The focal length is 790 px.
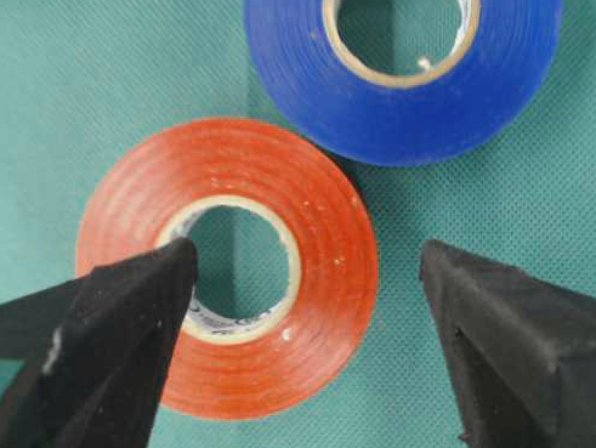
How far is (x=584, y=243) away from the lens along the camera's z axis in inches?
7.91

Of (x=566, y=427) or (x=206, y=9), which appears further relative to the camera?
(x=206, y=9)

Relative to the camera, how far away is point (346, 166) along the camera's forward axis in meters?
0.207

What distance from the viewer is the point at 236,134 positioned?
193 mm

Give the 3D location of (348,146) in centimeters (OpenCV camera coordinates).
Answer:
(1.2, -1.9, 19.0)

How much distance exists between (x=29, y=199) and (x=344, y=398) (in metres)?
0.101

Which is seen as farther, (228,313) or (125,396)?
(228,313)

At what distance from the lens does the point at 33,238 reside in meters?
0.217

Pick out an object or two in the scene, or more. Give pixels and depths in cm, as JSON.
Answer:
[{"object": "red-orange roll", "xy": [228, 266], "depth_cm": 21.1}, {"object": "blue roll", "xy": [403, 39], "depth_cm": 20.4}]

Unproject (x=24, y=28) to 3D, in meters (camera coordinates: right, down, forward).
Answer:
(-0.073, -0.053, 0.215)

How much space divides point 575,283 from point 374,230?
5.4 centimetres

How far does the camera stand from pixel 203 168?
194 millimetres

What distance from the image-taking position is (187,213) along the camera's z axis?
0.195m

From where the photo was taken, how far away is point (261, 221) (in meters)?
0.209

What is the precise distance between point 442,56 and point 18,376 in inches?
5.86

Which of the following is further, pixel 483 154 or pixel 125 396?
pixel 483 154

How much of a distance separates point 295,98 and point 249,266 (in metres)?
0.048

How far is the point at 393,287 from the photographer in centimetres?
20.7
